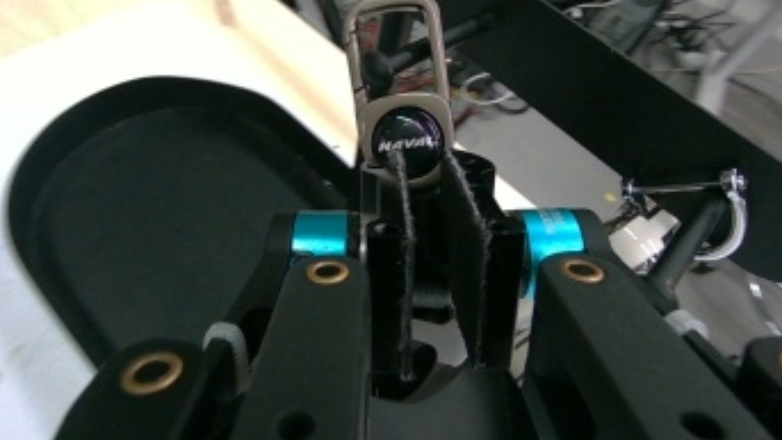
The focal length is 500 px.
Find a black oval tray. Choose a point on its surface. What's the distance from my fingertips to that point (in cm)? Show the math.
Where the fingertips would meet: pixel (410, 203), depth ≈ 11.2 cm
Black oval tray: pixel (158, 176), depth ≈ 28.5 cm
Forward = object depth - fingertip depth = 28.5 - 11.2 = 17.3 cm
Right of the fingertips ≈ -13.2 cm
Down from the fingertips ≈ -0.5 cm
Total distance = √(forward² + right² + down²) = √(17.3² + (-13.2)² + (-0.5)²) = 21.8 cm
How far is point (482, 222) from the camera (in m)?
0.08
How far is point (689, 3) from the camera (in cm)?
172.9
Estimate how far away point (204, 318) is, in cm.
24.6
